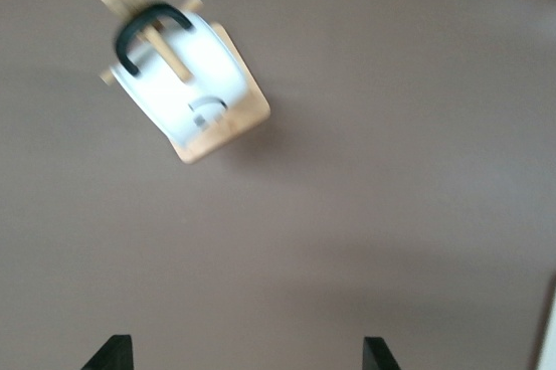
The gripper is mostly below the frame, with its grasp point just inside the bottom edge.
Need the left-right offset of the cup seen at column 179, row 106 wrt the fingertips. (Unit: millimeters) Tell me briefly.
69 mm to the left.
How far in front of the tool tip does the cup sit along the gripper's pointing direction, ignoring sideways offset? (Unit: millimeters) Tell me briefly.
176 mm along the approach axis.
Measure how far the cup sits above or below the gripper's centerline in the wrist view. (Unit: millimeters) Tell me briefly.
Roughly 135 mm up.
